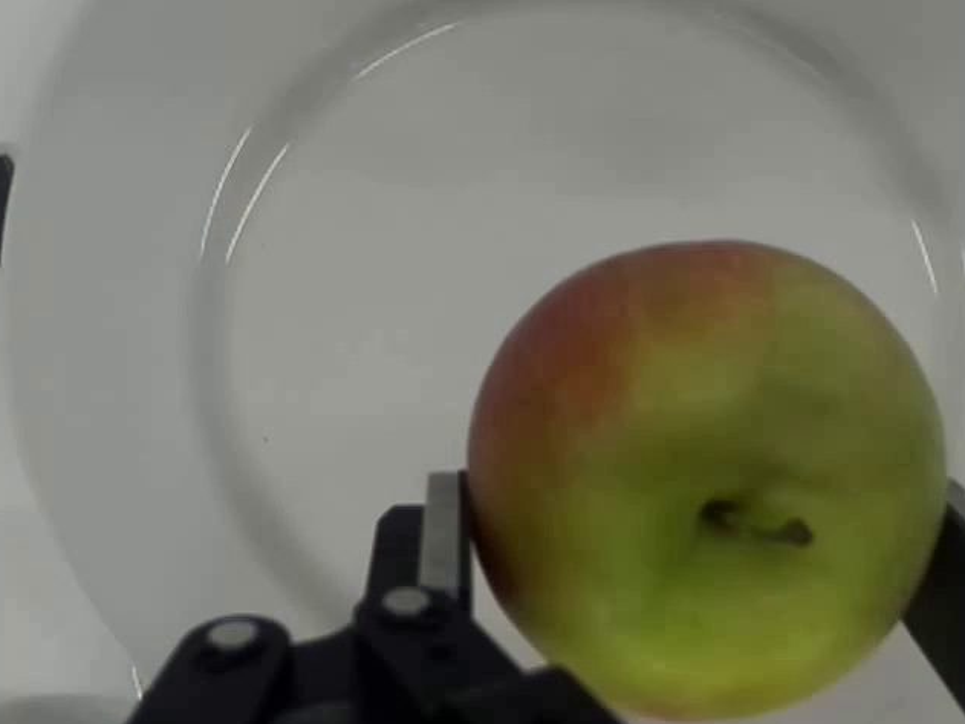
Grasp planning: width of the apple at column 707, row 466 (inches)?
2.5 in
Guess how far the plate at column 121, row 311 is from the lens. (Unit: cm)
24.6 cm
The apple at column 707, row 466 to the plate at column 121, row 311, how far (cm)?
16.2 cm
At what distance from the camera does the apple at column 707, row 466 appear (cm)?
13.3 cm
